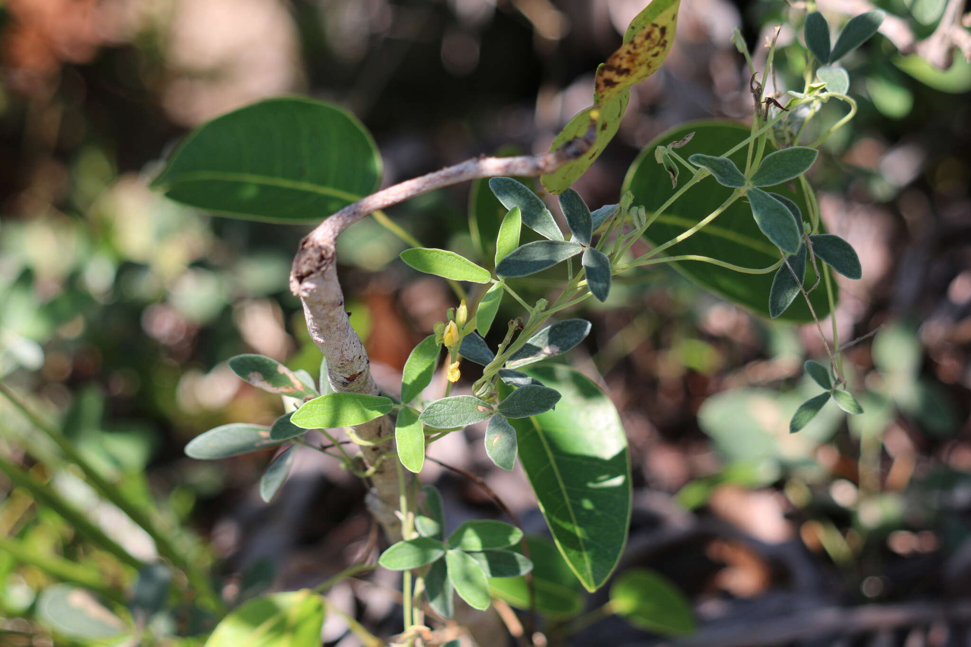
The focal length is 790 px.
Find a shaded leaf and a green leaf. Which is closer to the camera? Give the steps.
Shaded leaf: pixel (275, 163), depth ≈ 22.0 cm
Green leaf: pixel (579, 471), depth ≈ 18.6 cm
Depths: 18.6 < 22.0
Closer to the camera: green leaf
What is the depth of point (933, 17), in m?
0.212
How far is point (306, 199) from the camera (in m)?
0.219
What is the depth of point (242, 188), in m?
0.220
